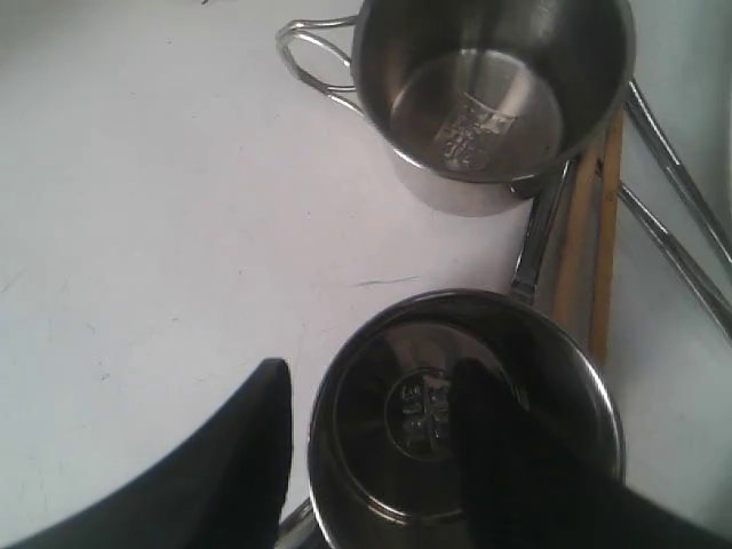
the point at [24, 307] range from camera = 22 cm
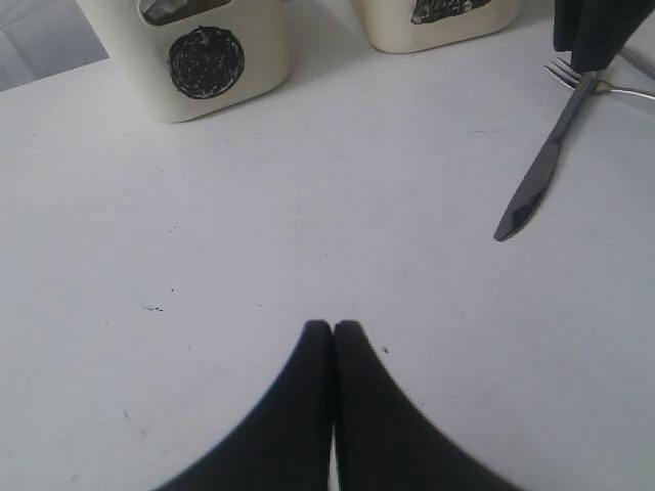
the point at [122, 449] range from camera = 26 cm
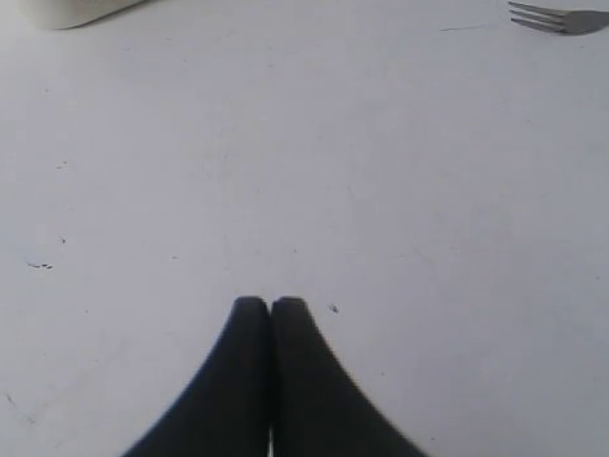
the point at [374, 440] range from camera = 8 cm
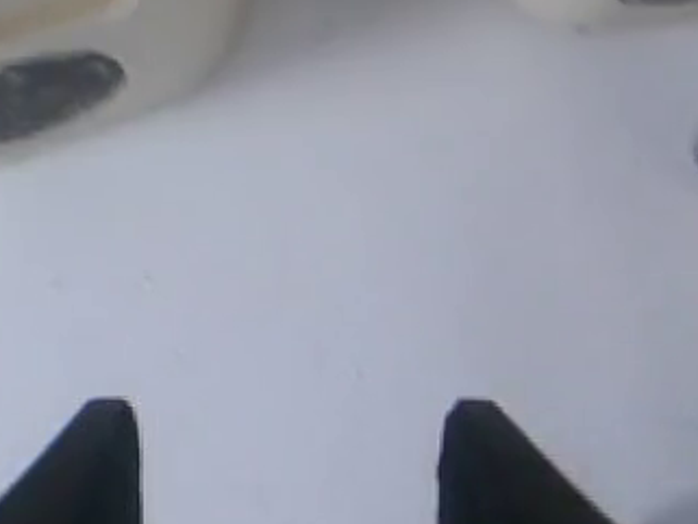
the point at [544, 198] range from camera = 37 cm
